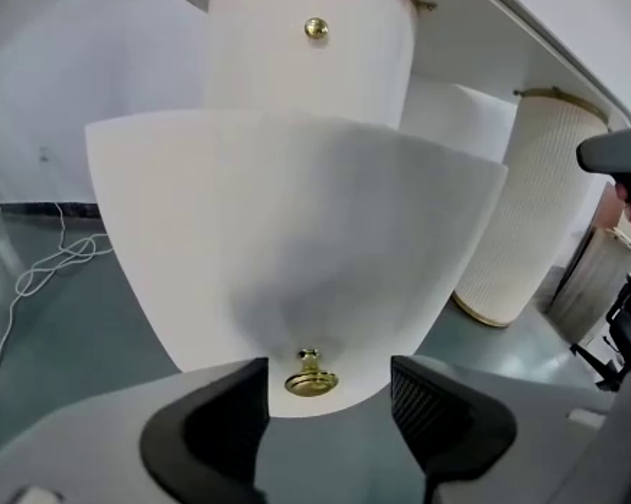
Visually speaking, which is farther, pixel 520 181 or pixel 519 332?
pixel 519 332

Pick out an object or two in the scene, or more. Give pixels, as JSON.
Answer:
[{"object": "brass knob", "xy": [316, 28]}]

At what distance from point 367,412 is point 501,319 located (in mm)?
568

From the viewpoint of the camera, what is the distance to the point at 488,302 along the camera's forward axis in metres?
0.586

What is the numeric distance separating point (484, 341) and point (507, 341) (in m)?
0.106

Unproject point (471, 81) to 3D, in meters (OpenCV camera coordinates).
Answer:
(0.496, -0.564, 0.504)

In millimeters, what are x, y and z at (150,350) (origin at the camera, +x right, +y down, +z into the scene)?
(-439, 256, 479)

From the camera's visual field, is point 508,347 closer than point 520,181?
No

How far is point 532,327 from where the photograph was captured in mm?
595

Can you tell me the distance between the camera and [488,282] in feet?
1.888

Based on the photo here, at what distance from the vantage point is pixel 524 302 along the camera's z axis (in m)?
0.546

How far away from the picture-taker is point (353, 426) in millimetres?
387

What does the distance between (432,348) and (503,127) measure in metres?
0.904

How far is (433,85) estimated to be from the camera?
0.607 m

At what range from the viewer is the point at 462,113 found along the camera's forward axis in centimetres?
64.2

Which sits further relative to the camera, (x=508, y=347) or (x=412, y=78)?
(x=412, y=78)

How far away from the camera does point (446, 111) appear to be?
0.649 meters

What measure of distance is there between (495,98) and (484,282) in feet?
2.252
